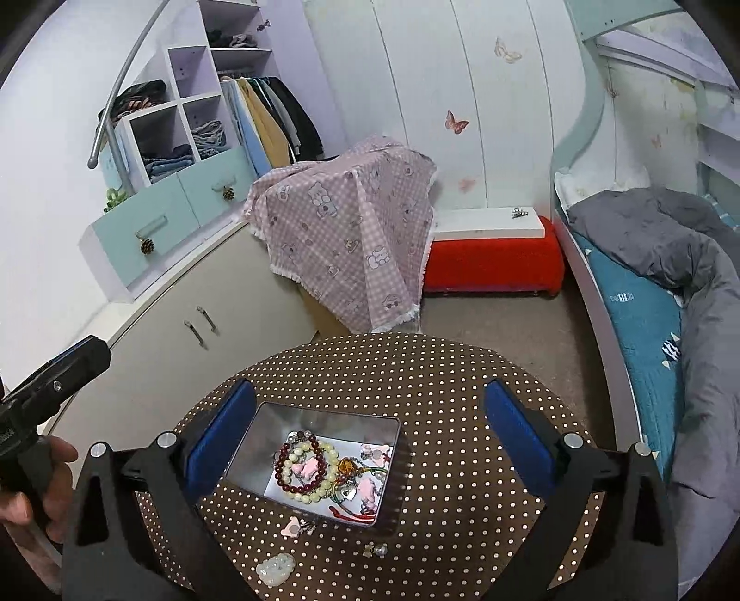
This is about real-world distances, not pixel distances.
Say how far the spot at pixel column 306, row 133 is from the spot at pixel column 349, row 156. 32.7 cm.
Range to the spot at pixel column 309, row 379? 35.4 cm.
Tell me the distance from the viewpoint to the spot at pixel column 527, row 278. 121.5 cm.
